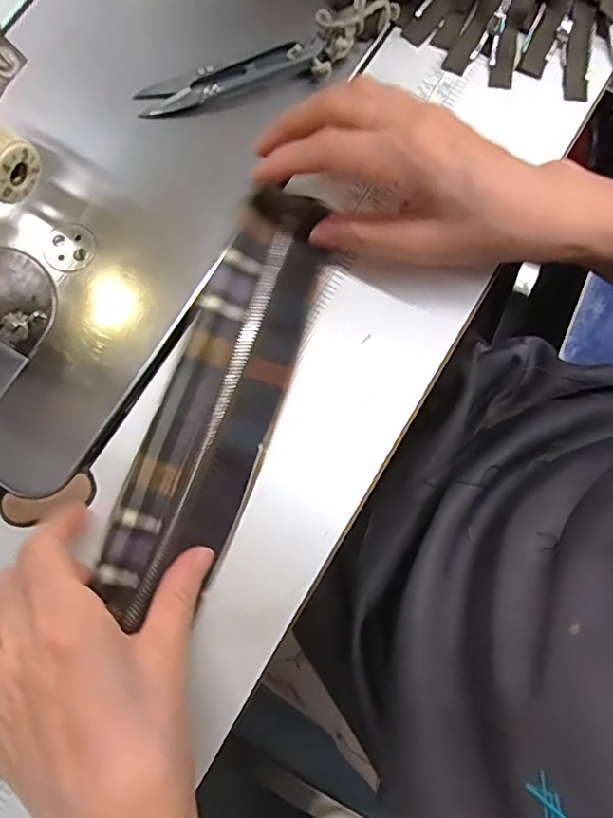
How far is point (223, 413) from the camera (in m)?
0.267
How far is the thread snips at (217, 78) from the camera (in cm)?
30.8
